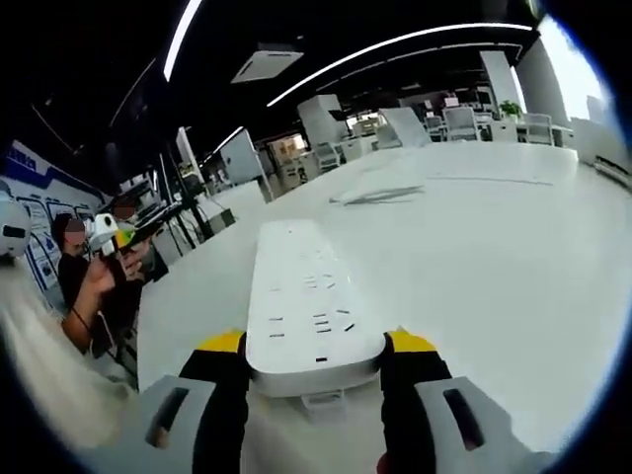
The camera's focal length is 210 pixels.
[request] If you measured from the camera, would the spot at pixel (238,288) or the spot at pixel (155,294) be closer? Answer in a sentence.
[reply] The nearer one is the spot at pixel (238,288).
[request] Looking at this photo, what's the depth of the spot at pixel (424,120)? Round it. Answer in a sentence.
[reply] Its depth is about 410 centimeters.
[request] Let me know the depth of the spot at pixel (149,206). Round it. Answer in a sentence.
[reply] It's 335 centimeters away.
[request] As seen in the photo, which lies farther from the camera: the spot at pixel (325,276) or the spot at pixel (449,122)? Answer in a sentence.
[reply] The spot at pixel (449,122) is the more distant one.
[request] How far does the camera sit from the spot at pixel (327,252)? Round it. Answer in a sentence.
[reply] The depth is 18 centimeters.
